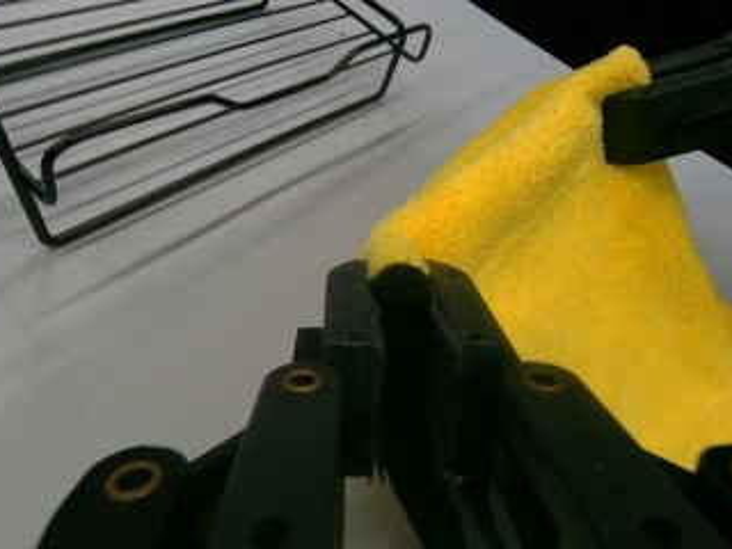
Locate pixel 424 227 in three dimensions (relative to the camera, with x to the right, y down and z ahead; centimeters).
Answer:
(1.2, -1.0, 10.2)

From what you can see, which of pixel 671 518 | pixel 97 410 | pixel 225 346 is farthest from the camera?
pixel 225 346

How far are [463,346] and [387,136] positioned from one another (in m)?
0.217

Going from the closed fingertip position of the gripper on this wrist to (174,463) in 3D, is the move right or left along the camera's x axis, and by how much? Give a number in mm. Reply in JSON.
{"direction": "left", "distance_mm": 28}

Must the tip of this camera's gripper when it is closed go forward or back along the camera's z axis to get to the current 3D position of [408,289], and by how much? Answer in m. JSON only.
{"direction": "back", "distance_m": 0.021}

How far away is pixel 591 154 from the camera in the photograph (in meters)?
0.162

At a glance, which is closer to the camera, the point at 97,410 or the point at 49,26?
the point at 97,410

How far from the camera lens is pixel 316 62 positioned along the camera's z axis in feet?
0.972

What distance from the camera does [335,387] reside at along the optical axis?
0.068m

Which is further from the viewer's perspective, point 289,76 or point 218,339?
point 289,76

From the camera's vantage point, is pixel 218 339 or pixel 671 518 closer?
pixel 671 518

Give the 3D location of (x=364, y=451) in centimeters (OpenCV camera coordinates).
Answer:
(0.0, 2.8, 7.7)

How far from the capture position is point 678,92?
0.505 feet

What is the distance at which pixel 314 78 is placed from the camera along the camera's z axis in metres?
0.284

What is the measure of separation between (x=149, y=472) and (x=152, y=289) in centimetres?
13.4

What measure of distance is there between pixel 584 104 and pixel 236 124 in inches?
6.42

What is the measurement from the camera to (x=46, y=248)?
17.9cm

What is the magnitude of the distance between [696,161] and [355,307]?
0.351 m

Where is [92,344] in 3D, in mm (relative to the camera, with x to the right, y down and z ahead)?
(-93, 24, 163)

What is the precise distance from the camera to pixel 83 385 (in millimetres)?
154

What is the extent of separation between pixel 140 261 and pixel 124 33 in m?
0.159

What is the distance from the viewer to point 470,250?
118 millimetres

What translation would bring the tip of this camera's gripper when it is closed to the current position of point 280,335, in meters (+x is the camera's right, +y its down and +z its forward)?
(-0.037, 0.016, 0.071)

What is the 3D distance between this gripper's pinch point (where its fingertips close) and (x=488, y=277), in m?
0.034

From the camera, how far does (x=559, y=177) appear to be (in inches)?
5.79

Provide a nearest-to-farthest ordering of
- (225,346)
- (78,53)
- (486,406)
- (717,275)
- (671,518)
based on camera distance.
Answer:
(671,518), (486,406), (225,346), (78,53), (717,275)

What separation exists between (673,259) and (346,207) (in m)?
0.133
